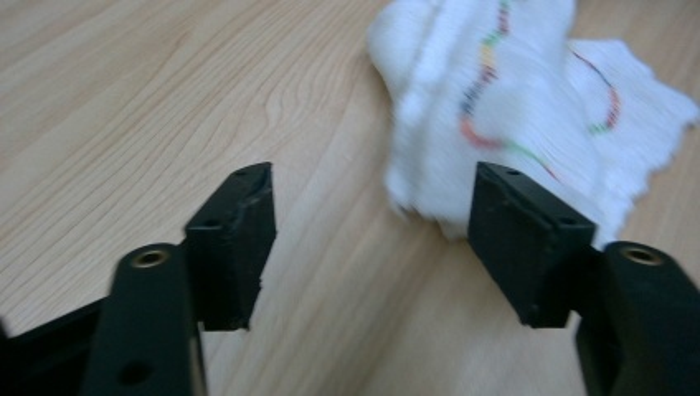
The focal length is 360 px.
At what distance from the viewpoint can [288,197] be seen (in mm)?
152

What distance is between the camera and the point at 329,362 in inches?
4.87

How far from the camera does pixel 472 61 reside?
0.14 meters

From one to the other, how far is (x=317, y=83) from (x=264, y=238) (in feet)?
0.37

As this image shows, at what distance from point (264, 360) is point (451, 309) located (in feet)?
0.23

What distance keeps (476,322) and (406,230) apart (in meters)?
0.04

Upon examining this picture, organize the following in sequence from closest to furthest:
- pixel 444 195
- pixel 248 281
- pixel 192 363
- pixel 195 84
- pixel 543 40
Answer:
pixel 192 363 → pixel 248 281 → pixel 444 195 → pixel 543 40 → pixel 195 84

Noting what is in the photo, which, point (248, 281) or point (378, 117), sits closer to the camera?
point (248, 281)

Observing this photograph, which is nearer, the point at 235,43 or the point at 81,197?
the point at 81,197

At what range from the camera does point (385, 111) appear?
0.17 m

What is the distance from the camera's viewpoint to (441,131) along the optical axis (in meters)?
0.12

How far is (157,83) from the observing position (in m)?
0.18

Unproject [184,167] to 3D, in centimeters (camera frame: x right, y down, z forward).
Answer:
(-7.3, -1.3, 15.8)

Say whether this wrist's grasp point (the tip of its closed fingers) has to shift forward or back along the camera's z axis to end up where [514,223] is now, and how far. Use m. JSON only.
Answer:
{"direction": "back", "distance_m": 0.029}

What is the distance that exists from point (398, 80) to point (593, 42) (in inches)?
4.82

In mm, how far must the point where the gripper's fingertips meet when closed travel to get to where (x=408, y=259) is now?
35

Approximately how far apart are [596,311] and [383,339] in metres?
0.07

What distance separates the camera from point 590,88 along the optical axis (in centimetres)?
17.8

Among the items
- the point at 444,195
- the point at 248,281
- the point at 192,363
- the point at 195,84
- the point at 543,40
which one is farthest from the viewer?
the point at 195,84

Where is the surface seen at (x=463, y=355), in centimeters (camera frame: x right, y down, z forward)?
(4.0, 5.6, 12.5)

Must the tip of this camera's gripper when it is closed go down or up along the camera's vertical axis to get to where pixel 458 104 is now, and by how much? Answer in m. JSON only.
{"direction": "up", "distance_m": 0.038}

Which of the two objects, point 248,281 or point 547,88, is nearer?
point 248,281

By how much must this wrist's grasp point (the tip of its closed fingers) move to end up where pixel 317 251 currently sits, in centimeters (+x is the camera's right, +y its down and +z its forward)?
(-2.3, 1.5, 2.9)

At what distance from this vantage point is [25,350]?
2.39 inches

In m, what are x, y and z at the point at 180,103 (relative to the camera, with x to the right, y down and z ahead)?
(-0.082, -0.046, 0.175)

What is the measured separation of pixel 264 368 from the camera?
0.12 meters

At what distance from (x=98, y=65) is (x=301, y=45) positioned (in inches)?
4.20
